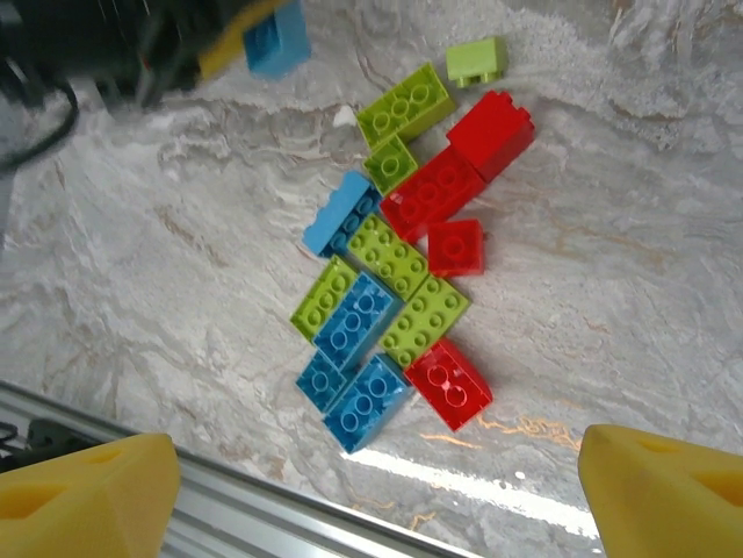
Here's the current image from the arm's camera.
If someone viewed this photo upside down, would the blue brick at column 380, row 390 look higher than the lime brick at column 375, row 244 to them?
Yes
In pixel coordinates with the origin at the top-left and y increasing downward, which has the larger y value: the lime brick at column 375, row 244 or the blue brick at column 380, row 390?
The blue brick
